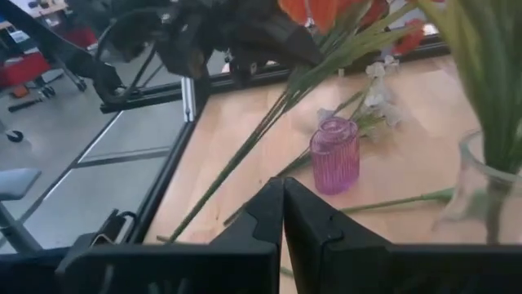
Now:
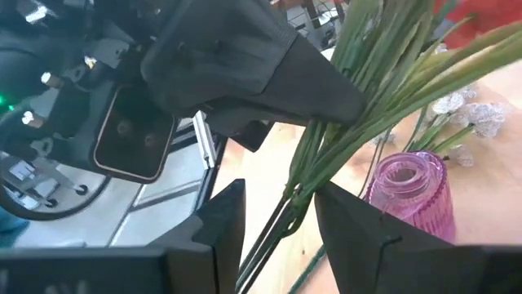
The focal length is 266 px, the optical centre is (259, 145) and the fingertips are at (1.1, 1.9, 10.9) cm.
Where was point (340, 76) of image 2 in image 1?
[315, 45]
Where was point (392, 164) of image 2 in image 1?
[329, 122]
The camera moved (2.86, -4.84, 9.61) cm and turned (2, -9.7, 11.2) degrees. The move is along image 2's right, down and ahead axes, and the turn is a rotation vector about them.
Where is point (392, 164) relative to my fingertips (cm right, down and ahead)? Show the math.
In image 1: (329, 122)
Lens distortion: small
Corrected for the turn = (329, 122) rotated by (-2, 9.7, -11.2) degrees = (374, 112)
Shift in y = 112 - 164 = -52 px
Pixels from centre = 112 - 145 = -33 px
Depth = (focal length * move down - pixels from centre * move ahead) / shift = (266 * (-4.84) - (-33) * 9.61) / (-52) = (-1287.44 - (-317.13)) / (-52) = -970.31 / (-52) = 18.7 cm
Right of the camera = (x - centre x) * depth / focal length = (392 - 259) * 18.7 / 266 = 9.3 cm
Down from the camera = (y - centre y) * depth / focal length = (164 - 145) * 18.7 / 266 = 1.3 cm
Offset = (right, down, depth) - fingertips = (9.3, 1.3, 18.7) - (1.1, 1.9, 10.9) = (8.2, -0.6, 7.8) cm
If I closed now, would that point be between the fingertips? no
